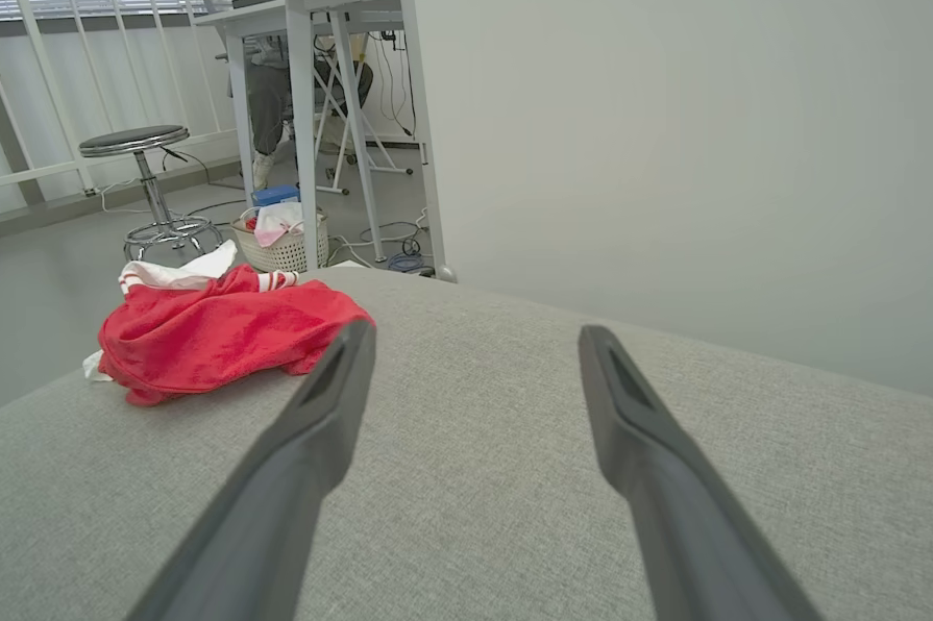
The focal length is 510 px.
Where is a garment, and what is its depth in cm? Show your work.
Position in the image: (210, 334)
Edge pixels: (103, 354), (355, 302)
Size in the image = sqrt((355 - 103)^2 + (354 - 302)^2) = 257 px
True size: about 19.0 cm
Distance from the camera = focal length * true size / size in the image = 510 * 19.0 / 257 = 37.7 cm
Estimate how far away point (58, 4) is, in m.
2.319
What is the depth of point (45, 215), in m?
2.521
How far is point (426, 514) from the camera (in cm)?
27.0
